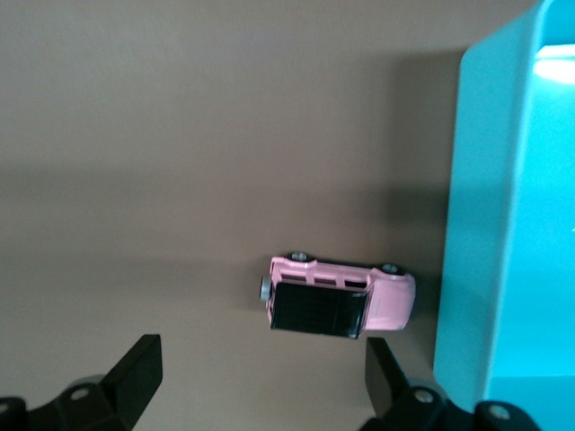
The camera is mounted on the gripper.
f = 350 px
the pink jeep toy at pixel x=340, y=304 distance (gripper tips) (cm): 11.3
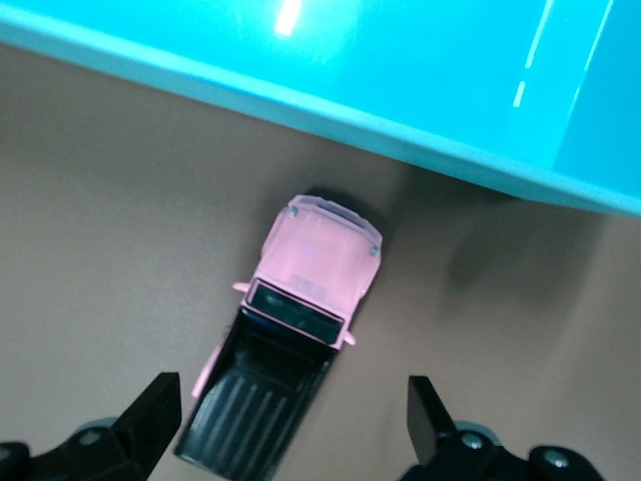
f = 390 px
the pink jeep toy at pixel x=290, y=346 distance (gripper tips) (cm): 1.8
